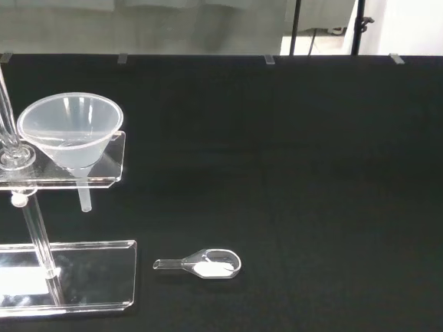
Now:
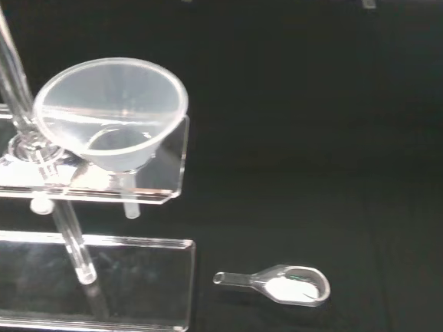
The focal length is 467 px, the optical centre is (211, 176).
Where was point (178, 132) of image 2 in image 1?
[118, 142]
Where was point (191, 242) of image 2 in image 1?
[133, 242]
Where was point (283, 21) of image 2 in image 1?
[202, 76]
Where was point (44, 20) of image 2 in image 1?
out of view
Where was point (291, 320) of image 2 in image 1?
[214, 290]
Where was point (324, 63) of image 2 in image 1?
[235, 107]
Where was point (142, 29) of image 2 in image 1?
[85, 86]
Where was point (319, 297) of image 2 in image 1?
[234, 271]
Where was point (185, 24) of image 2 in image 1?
[122, 81]
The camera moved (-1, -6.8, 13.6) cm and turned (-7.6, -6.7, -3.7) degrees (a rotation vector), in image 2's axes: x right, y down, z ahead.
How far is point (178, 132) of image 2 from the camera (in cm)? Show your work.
Match in image 1: (118, 142)
Lens distortion: small
With the camera's turn undone = (118, 142) rotated by (7.6, 6.7, 3.7) degrees = (177, 76)
Disparity in y = 76 - 132 = -56 px
Pixels from centre = 76 - 176 = -100 px
Depth = (focal length * move down - pixels from centre * move ahead) / disparity = (467 * (-6.8) - (-100) * 13.6) / (-56) = (-3175.6 - (-1360)) / (-56) = -1815.6 / (-56) = 32.4 cm
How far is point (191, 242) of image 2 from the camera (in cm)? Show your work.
Match in image 1: (133, 242)
Lens distortion: small
With the camera's turn undone = (133, 242) rotated by (7.6, 6.7, 3.7) degrees = (187, 176)
Disparity in y = 176 - 242 = -66 px
Pixels from centre = 176 - 176 = 0 px
Depth = (focal length * move down - pixels from centre * move ahead) / disparity = (467 * (-6.8) - 0 * 13.6) / (-66) = (-3175.6 - 0) / (-66) = -3175.6 / (-66) = 48.1 cm
